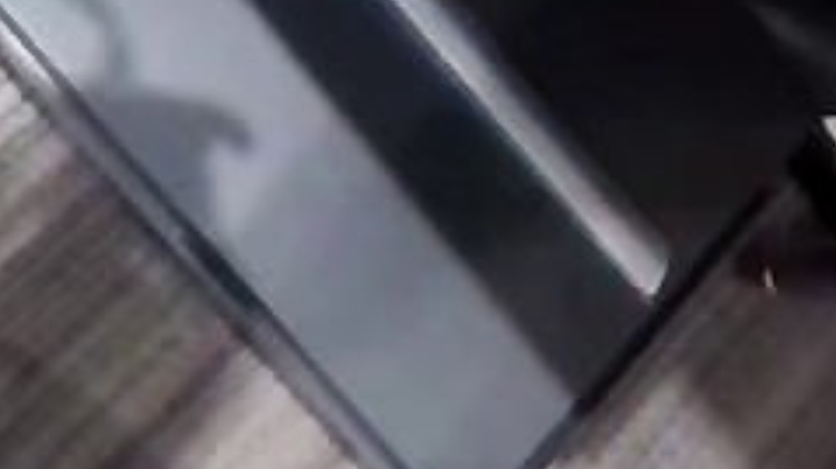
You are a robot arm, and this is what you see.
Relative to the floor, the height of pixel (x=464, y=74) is 0.143 m.
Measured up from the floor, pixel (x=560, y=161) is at 0.146 m.
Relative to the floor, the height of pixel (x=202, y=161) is 0.140 m.
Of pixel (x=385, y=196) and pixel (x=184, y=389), pixel (x=385, y=196) is higher.
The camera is 0.594 m above the floor.
